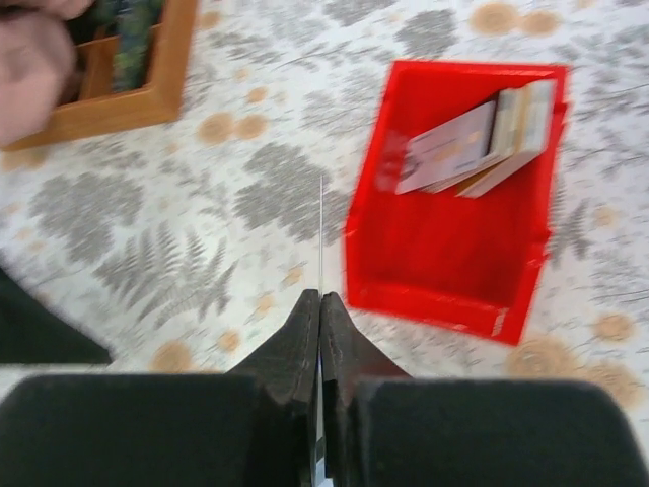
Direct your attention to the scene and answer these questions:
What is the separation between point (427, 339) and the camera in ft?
1.06

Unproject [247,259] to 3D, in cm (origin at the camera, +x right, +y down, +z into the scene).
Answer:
(-6.8, 1.4, 38.9)

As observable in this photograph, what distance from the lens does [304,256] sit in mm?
375

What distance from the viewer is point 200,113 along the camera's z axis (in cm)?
46.8

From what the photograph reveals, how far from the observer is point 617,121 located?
341 millimetres

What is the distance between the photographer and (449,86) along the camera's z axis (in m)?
0.32

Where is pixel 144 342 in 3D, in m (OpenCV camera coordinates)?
(-0.161, 0.088, 0.389)

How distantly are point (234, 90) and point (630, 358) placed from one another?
421mm

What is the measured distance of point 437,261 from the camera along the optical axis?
1.113ft

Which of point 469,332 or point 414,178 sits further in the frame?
point 414,178

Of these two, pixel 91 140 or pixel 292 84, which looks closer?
pixel 292 84

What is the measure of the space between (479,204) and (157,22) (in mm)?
386

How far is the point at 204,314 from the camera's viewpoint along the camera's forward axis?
382mm

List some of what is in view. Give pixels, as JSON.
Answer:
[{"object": "red bin", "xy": [438, 285]}]

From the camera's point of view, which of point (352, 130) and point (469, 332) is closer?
point (469, 332)

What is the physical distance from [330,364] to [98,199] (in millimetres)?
457

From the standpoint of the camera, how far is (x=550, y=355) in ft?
0.97

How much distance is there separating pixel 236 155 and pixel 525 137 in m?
0.27
